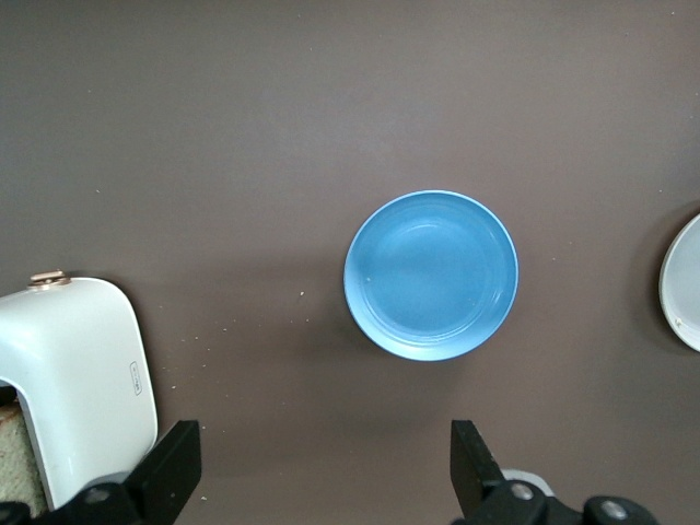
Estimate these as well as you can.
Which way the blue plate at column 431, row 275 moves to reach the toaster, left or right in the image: left.
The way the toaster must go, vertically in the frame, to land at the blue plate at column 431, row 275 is up.
